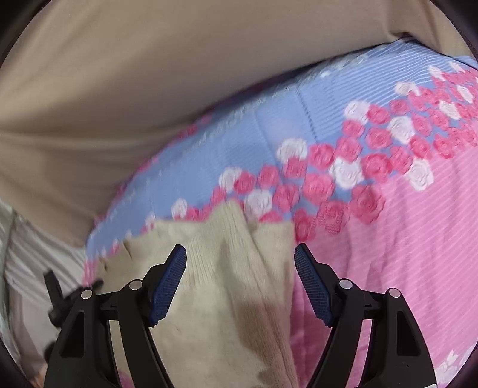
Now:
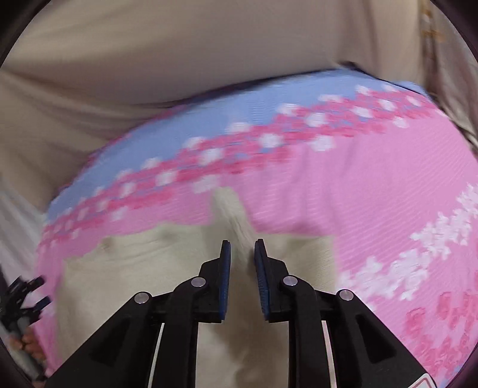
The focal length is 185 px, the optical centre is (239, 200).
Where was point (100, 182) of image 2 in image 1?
[131, 224]
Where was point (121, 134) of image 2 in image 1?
[148, 159]
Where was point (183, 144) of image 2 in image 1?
[218, 180]
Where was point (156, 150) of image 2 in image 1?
[185, 187]
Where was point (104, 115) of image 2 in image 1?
[120, 145]
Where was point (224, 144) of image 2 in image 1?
[274, 181]
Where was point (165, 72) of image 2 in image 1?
[171, 83]
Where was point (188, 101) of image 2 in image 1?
[215, 109]
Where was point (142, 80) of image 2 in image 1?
[147, 99]
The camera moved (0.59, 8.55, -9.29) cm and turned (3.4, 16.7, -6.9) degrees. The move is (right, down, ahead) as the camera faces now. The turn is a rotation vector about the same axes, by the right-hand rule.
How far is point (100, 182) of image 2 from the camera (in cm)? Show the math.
Match in image 1: (131, 224)
Lens distortion: too large to triangulate
Estimated depth ≈ 37.4 cm
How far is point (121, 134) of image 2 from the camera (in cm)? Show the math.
Match in image 1: (148, 159)
Lens distortion: too large to triangulate
Estimated depth ≈ 50.3 cm
